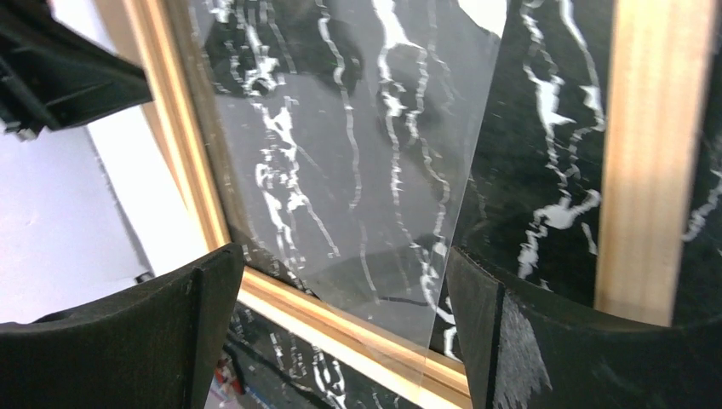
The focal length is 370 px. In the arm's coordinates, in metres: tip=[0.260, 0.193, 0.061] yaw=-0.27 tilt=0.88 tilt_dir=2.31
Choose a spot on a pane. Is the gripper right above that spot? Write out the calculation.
Pane: pixel (352, 80)
Spot straight below the gripper: (412, 215)
Gap right in the image ≈ -0.038 m
Gap up in the image ≈ 0.059 m
Image right, in the arm's axes = (cos(yaw), sin(yaw)) = (cos(-0.27), sin(-0.27)) = (0.964, -0.267)
Image up, in the arm's axes = (-sin(yaw), cos(yaw)) = (0.267, 0.964)
Move = gap right × image right + gap up × image up = -0.038 × (0.964, -0.267) + 0.059 × (0.267, 0.964) = (-0.021, 0.067) m
Target = tip + move = (0.260, 0.193) + (-0.021, 0.067) = (0.239, 0.260) m
Length of the move = √((-0.021)² + 0.067²) = 0.070 m
Lined up (within 0.02 m)? 0.070 ≥ 0.02, so no
